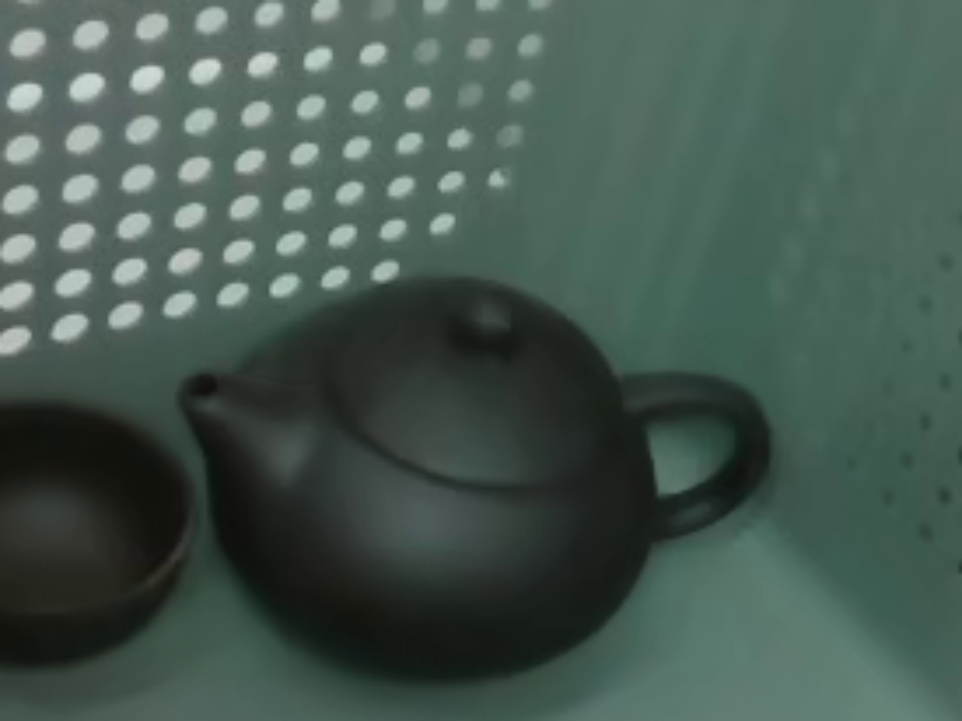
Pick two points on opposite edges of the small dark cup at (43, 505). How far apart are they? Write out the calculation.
True size ≈ 4.5 cm
Edge pixels: (43, 407), (43, 663)
Apparent size = 663 - 407 = 256 px
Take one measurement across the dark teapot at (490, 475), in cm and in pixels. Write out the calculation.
True size ≈ 7.3 cm
Edge pixels: (392, 287), (579, 643)
Apparent size = √((579 - 392)² + (643 - 287)²) = 402 px
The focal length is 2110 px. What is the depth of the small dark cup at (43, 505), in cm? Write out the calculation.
Depth = focal length · true size / apparent size = 2110 · 4.5 / 256 = 37.1 cm
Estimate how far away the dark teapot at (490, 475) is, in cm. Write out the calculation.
Depth = focal length · true size / apparent size = 2110 · 7.3 / 402 = 38.3 cm
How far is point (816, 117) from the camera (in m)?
0.39
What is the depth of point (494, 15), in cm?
38.0
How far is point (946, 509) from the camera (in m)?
0.39
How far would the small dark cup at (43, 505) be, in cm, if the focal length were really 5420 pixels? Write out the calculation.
Depth = focal length · true size / apparent size = 5420 · 4.5 / 256 = 95.3 cm
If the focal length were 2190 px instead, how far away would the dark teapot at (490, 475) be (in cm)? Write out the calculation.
Depth = focal length · true size / apparent size = 2190 · 7.3 / 402 = 39.8 cm
